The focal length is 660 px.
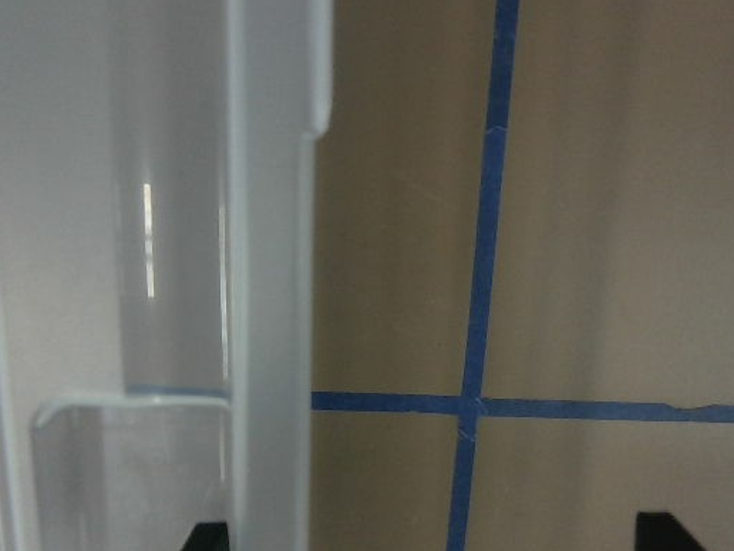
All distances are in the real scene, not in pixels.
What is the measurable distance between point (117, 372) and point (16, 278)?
6.3 centimetres

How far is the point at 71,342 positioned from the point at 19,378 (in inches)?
1.26

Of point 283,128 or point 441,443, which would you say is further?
point 441,443

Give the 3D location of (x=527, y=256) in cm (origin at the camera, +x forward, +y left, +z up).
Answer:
(31.5, -7.6, 0.9)

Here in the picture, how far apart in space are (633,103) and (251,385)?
8.79 inches

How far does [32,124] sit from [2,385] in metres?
0.125

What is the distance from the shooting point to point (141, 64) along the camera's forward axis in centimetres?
29.2

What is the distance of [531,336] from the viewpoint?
32.4cm

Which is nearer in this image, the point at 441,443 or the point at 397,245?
the point at 397,245

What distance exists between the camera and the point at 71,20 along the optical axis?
0.287 metres

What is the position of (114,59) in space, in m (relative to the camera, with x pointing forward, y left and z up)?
(0.291, 0.109, 0.094)

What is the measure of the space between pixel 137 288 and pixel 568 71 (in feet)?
0.725

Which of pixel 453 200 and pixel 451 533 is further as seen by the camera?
pixel 451 533

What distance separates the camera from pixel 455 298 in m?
0.318

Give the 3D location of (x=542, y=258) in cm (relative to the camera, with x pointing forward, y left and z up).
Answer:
(31.5, -8.4, 0.8)

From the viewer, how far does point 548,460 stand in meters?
0.338

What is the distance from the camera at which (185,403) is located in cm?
32.6

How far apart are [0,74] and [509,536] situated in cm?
33.0

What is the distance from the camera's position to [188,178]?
30.3 centimetres

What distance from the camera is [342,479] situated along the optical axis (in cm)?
33.7

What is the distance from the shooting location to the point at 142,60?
0.291 metres
